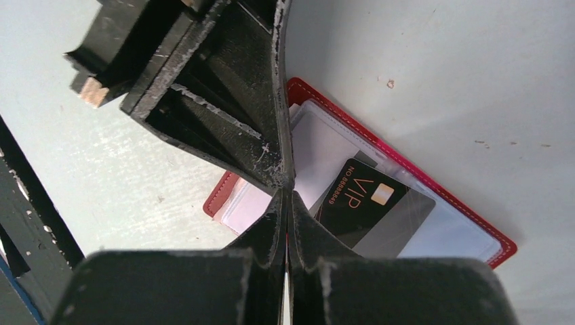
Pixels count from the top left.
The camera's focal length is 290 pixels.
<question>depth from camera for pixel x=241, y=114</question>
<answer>The estimated depth of pixel x=241, y=114 from the camera is 13.0 centimetres.</answer>
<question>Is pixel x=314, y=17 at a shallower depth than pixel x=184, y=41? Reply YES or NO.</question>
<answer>NO</answer>
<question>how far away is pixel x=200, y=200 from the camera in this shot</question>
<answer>In this image, the depth of pixel x=200, y=200 is roughly 19.2 centimetres.</answer>
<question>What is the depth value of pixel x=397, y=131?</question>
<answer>Pixel x=397, y=131 is at a depth of 15.9 centimetres.</answer>
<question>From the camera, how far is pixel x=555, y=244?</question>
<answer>From the lens, pixel x=555, y=244 is about 16.3 centimetres away.</answer>
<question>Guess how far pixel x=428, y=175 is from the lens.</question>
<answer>Along the camera's viewing axis, pixel x=428, y=175 is 16.3 centimetres out.</answer>
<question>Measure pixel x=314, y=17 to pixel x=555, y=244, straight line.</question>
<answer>The real-world distance between pixel x=314, y=17 and pixel x=555, y=244 is approximately 18.3 centimetres.</answer>
